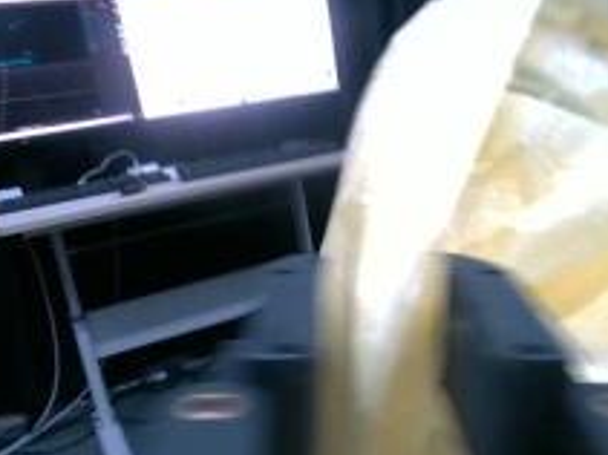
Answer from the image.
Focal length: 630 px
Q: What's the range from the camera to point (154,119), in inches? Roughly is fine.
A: 71 in.
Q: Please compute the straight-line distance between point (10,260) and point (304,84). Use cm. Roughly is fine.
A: 99 cm.
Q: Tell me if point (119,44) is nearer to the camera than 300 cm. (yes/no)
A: Yes.
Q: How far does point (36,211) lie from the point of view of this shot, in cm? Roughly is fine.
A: 146 cm.
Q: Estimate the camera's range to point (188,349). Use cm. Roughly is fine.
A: 220 cm.
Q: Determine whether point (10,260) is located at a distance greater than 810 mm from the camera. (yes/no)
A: Yes.
